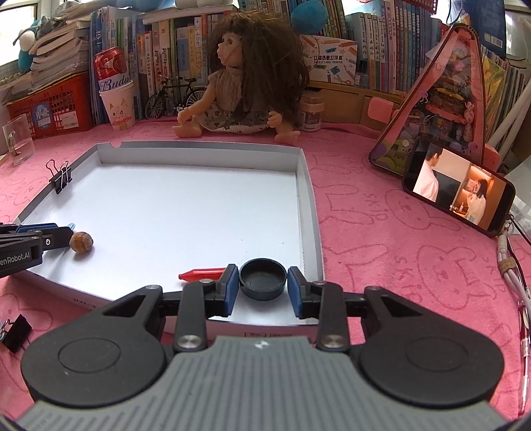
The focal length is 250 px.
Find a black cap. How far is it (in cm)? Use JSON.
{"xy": [263, 279], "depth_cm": 16.2}
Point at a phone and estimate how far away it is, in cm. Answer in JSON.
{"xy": [460, 192], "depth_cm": 24.4}
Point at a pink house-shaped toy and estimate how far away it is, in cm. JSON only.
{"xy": [441, 109], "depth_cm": 24.7}
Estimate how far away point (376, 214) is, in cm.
25.3
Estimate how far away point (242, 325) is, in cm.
11.9
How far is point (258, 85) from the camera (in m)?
0.345
